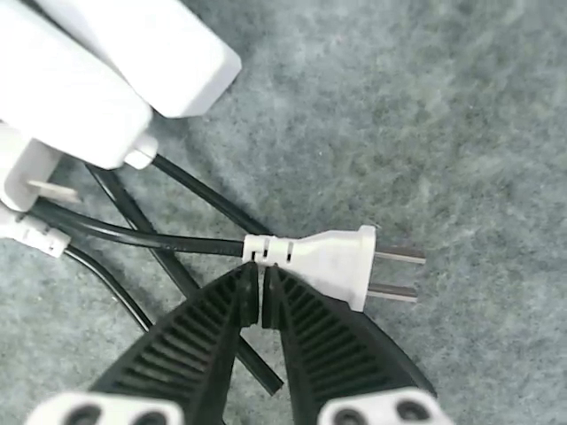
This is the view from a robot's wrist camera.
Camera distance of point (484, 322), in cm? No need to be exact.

14cm

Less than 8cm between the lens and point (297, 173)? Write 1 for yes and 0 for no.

0

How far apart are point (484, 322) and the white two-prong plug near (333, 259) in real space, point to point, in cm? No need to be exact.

6cm

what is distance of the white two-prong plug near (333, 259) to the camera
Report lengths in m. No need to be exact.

0.12m

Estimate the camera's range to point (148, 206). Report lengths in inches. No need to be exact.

5in

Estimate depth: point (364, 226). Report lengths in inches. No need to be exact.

5in

